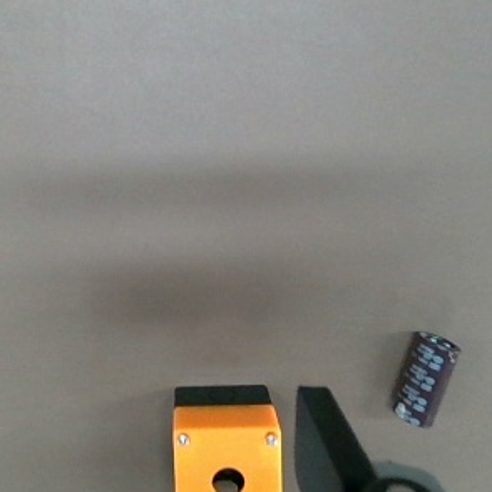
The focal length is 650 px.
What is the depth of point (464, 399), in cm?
48.6
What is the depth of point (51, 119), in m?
0.467
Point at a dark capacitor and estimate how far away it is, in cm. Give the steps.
Pixel: (430, 377)
Edge pixels: (405, 423), (439, 335)
Span in the image = sqrt((439 - 405)**2 + (423 - 335)**2) = 94 px
Actual span ~ 6.8 cm
Depth = focal length * actual span / span in the image = 650 * 6.8 / 94 = 47.0 cm
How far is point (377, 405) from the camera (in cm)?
48.9
